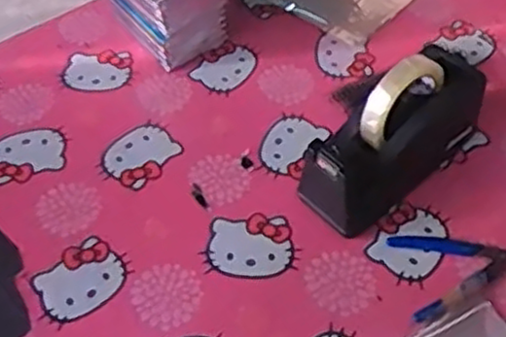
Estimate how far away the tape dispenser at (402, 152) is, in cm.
72.2
